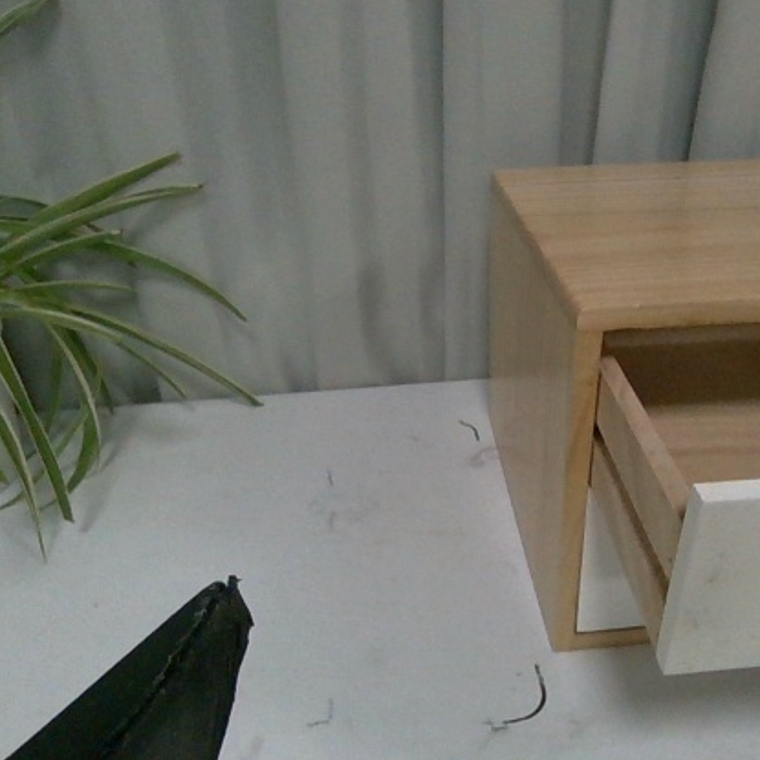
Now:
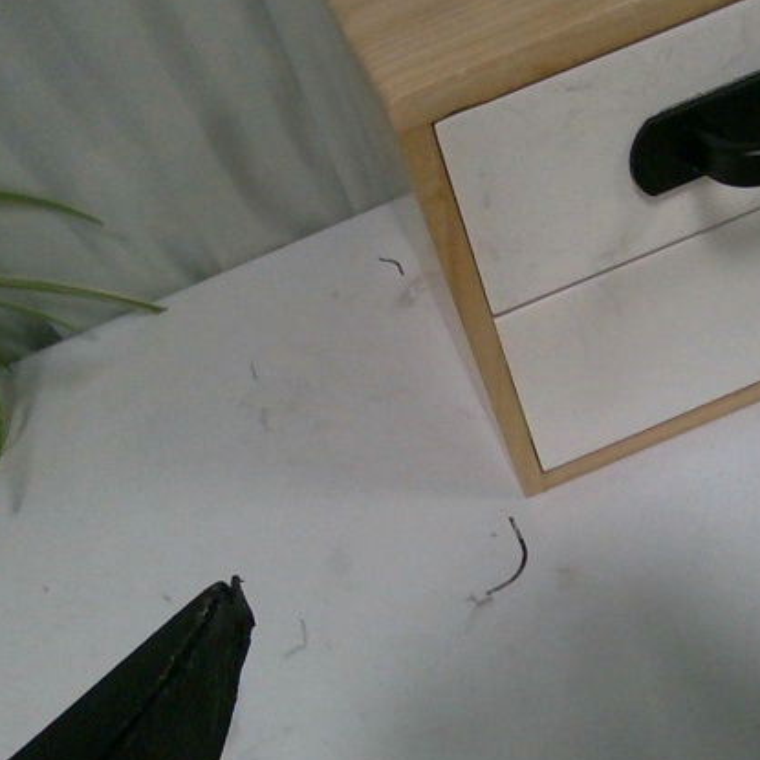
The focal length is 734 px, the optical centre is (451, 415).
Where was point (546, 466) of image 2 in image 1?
[580, 627]
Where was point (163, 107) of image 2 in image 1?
[334, 250]
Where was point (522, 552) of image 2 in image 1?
[542, 696]
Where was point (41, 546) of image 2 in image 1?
[101, 567]
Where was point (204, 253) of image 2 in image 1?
[309, 370]
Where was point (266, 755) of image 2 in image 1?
out of view
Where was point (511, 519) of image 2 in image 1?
[537, 666]
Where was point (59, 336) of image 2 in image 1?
[160, 398]
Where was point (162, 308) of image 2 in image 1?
[259, 403]
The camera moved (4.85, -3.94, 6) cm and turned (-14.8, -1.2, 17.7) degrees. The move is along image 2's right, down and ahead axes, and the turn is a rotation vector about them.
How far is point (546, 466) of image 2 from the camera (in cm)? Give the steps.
Same point in image 1: (580, 627)
Lens distortion: small
With the camera's turn undone = (580, 627) rotated by (14.8, 1.2, -17.7) degrees = (620, 386)
Parallax in y = 386 - 466 = -80 px
Pixels from centre = 386 - 415 = -29 px
Depth = (focal length × move down - pixels from centre × move ahead) / parallax = (734 × (-3.94) - (-29) × 6) / (-80) = (-2891.96 - (-174)) / (-80) = -2717.96 / (-80) = 34.0 cm
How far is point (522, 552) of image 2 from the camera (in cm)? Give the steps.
Same point in image 1: (542, 696)
Lens distortion: small
With the camera's turn undone = (542, 696) rotated by (14.8, 1.2, -17.7) degrees = (601, 457)
Parallax in y = 457 - 552 = -95 px
Pixels from centre = 457 - 415 = 42 px
Depth = (focal length × move down - pixels from centre × move ahead) / parallax = (734 × (-3.94) - 42 × 6) / (-95) = (-2891.96 - 252) / (-95) = -3143.96 / (-95) = 33.1 cm
